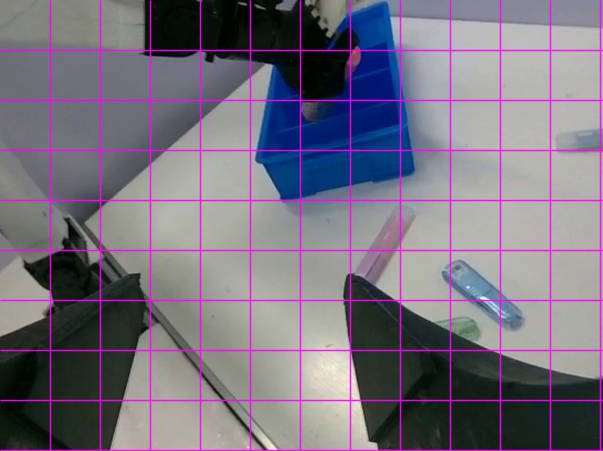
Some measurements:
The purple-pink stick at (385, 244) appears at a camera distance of 50 centimeters.
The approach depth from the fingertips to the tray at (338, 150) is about 35 centimeters.
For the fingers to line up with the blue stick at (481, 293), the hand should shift 22 centimeters to the right.
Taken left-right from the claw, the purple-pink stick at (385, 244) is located 15 centimeters to the right.
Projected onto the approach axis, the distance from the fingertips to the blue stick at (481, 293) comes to 14 centimeters.
